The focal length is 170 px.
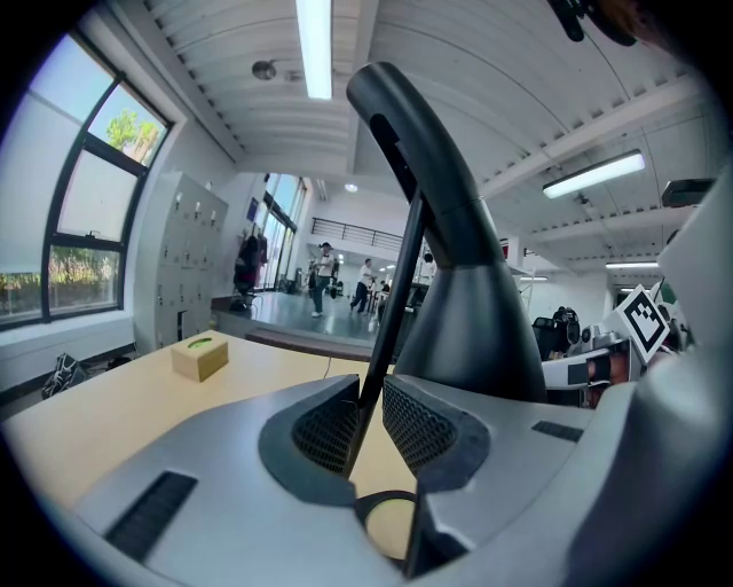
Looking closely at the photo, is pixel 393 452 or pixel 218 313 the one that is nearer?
pixel 393 452

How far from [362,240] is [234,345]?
4.575 metres

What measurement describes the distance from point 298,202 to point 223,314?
3890 mm

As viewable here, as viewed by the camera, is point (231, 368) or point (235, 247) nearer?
point (231, 368)

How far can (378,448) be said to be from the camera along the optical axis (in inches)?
11.93

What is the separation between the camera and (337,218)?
4.668 metres

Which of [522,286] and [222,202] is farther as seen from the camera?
[522,286]

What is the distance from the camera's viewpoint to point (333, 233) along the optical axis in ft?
15.536

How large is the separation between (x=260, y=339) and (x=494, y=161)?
3647 millimetres

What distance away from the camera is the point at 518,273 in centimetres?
241.6

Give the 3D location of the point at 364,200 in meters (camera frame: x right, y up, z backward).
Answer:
(-0.079, 2.657, -4.667)

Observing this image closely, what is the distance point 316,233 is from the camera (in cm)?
470.7

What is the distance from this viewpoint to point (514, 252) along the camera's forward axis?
2.752 metres

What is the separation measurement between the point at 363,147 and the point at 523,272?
120.31 inches

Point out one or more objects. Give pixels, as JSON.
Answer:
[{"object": "lamp", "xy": [458, 286]}]

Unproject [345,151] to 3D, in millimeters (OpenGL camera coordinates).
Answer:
(-300, 1893, -1958)

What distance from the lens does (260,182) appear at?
9.242ft

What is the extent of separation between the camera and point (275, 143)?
5.967 ft
